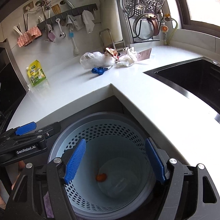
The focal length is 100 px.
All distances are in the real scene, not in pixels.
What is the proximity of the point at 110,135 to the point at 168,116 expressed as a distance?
0.743 ft

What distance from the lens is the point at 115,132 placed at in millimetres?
316

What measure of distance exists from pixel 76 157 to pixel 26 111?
0.40 m

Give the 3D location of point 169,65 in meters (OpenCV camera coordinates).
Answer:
(0.191, -0.151, 0.279)

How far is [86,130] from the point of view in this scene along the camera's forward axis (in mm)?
310

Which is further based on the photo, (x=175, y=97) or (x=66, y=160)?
(x=175, y=97)

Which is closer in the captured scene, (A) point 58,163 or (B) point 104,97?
(A) point 58,163

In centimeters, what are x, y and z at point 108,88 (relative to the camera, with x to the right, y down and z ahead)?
(-0.5, -5.6, 26.7)

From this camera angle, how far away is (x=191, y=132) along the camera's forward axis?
0.351ft

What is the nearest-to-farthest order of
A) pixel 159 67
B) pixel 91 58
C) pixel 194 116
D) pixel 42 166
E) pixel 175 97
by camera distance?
pixel 42 166, pixel 194 116, pixel 175 97, pixel 159 67, pixel 91 58

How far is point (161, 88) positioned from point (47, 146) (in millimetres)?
370

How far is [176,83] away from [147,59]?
0.445ft

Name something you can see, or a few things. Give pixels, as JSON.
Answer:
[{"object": "wall rail", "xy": [66, 13]}, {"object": "dark sink", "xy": [207, 81]}]

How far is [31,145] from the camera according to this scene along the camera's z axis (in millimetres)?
95

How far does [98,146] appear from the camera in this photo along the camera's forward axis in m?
0.36

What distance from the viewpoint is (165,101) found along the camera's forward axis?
0.538 feet

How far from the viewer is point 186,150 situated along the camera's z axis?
0.306 ft

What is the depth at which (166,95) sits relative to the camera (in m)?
0.17
